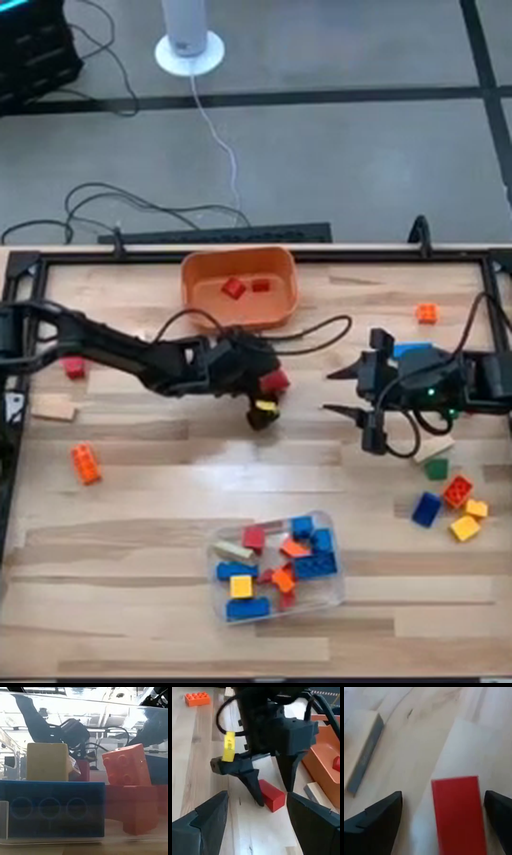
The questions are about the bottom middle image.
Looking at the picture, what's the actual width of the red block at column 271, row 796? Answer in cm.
3.1 cm.
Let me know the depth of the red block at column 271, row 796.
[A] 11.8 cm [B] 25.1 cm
[B] 25.1 cm
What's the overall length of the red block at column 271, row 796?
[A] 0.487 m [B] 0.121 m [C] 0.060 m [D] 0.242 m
[C] 0.060 m
